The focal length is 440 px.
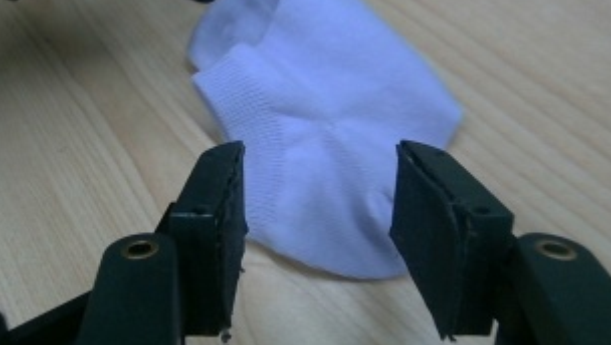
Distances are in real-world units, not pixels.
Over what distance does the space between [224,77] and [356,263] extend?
7.9cm

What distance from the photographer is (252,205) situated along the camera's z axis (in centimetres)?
14.1

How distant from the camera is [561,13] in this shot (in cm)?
19.0

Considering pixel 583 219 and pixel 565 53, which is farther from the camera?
pixel 565 53

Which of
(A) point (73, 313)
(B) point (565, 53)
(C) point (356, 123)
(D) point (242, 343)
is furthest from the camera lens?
(B) point (565, 53)

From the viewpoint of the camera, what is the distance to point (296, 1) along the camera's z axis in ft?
0.540

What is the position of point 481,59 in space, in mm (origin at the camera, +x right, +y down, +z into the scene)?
(71, -46, 179)

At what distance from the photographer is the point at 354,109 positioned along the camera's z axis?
0.159m

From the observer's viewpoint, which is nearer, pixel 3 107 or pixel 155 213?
pixel 155 213

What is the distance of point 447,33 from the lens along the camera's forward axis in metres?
0.186

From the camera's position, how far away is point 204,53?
0.175 metres

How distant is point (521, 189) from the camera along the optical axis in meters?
0.151

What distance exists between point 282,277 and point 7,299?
8.8 centimetres

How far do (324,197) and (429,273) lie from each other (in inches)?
2.30

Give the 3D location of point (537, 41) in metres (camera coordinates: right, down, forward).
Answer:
(0.096, -0.055, 0.183)

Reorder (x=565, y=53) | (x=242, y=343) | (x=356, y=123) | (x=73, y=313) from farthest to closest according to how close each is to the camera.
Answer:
(x=565, y=53) → (x=356, y=123) → (x=242, y=343) → (x=73, y=313)

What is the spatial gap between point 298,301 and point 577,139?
115mm

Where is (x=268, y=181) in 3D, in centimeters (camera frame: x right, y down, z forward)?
(-1.2, 0.3, 14.5)

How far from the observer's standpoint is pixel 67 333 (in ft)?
0.206

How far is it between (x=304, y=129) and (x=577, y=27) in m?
0.128

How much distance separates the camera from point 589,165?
155 millimetres

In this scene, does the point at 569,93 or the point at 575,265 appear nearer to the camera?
the point at 575,265
